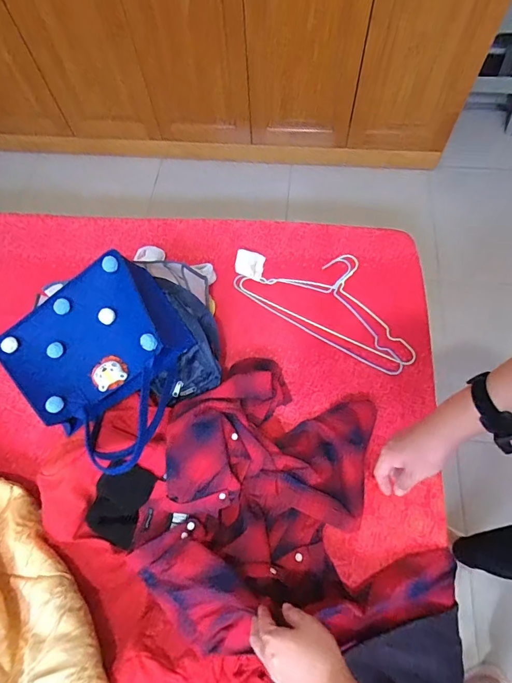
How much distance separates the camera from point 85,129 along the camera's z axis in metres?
1.816

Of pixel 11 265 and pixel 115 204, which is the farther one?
pixel 115 204

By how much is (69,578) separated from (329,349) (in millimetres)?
653

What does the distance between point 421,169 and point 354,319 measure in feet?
4.521

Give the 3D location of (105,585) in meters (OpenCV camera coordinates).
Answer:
(-0.258, 0.420, 0.682)

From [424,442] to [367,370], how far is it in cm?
36.0

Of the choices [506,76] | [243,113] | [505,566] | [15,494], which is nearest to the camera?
[15,494]

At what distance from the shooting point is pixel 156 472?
0.705 meters

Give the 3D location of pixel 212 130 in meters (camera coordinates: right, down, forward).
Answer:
(-0.196, -0.944, 1.778)

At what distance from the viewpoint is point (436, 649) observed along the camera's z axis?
646 mm

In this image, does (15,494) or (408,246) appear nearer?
(15,494)

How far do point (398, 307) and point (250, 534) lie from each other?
605mm

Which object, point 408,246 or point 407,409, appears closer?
point 407,409

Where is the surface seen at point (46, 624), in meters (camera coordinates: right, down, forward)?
(-0.327, 0.441, 0.618)

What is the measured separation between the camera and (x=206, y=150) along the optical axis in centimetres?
188.2

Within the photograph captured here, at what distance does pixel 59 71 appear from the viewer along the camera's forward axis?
1.565 m

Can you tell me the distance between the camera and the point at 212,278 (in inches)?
38.58

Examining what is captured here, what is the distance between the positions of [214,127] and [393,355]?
1399 mm

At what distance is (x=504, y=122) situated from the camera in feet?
6.893

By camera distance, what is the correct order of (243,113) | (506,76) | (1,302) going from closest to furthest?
1. (1,302)
2. (243,113)
3. (506,76)

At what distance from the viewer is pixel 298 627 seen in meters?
0.485

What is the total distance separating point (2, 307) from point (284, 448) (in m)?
0.796

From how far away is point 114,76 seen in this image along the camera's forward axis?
5.143 feet
